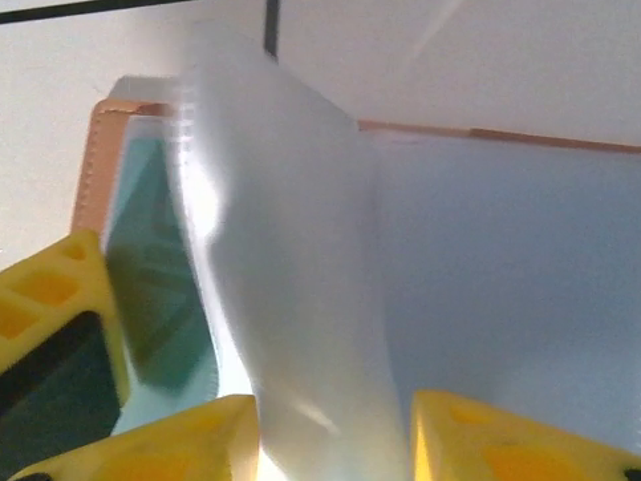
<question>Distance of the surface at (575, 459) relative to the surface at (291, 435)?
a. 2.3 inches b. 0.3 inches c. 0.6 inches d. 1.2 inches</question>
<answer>a</answer>
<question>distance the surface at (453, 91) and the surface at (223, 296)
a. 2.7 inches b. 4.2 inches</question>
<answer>a</answer>
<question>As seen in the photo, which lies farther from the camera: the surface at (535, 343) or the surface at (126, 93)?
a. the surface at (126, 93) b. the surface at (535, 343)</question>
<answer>a</answer>
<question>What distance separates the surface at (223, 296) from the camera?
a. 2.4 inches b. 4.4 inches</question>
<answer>b</answer>
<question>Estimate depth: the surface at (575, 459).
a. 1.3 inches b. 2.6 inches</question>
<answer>b</answer>
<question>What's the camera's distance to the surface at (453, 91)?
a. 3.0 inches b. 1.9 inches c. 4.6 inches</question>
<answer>c</answer>
